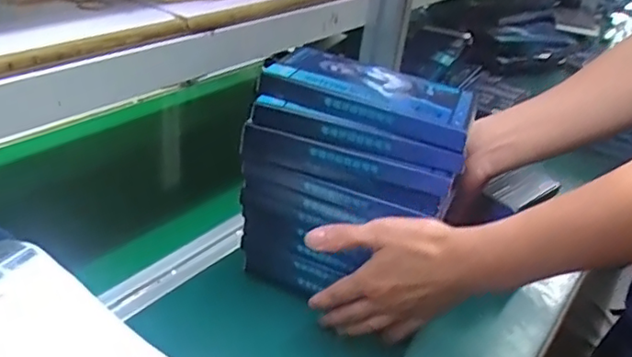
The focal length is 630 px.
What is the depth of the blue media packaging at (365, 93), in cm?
50.4
